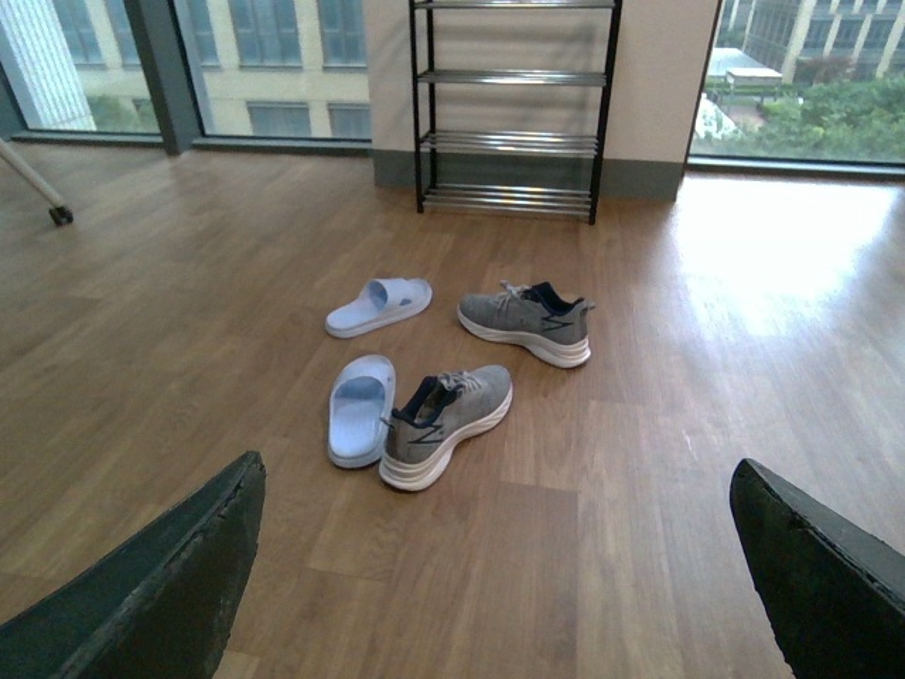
Input: Quick question, how long is the slipper at (388, 300)? A rough figure will do.
Output: 23 centimetres.
Input: nearer the camera? the rack at (431, 194) or the slipper at (388, 300)
Output: The slipper.
Input: Determine whether the shoe at (454, 406) is narrower than 20 centimetres. Reply YES or NO.
Output: YES.
